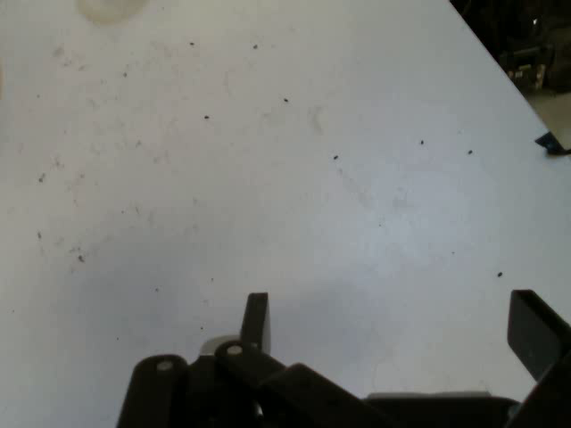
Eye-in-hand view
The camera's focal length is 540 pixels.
the point at (287, 163) range from camera - 353 millimetres
the point at (95, 311) camera range - 353 millimetres
farther one between the point at (475, 333) and the point at (123, 82) - the point at (123, 82)
the point at (290, 376) distance from the point at (119, 383) - 259 millimetres
the point at (119, 383) or the point at (290, 376) farther away - the point at (119, 383)
